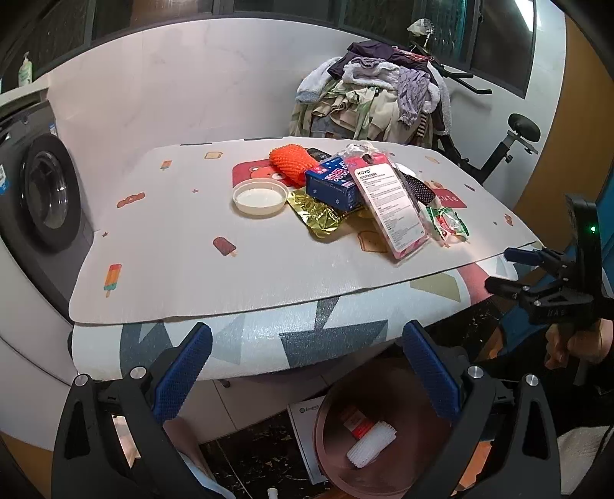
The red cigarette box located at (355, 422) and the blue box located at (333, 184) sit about 0.54 meters from each other.
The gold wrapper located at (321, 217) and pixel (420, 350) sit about 0.26 meters from each other.
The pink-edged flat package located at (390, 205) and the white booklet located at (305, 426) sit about 0.54 meters from each other.
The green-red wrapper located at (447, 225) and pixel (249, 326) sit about 0.35 meters from each other.
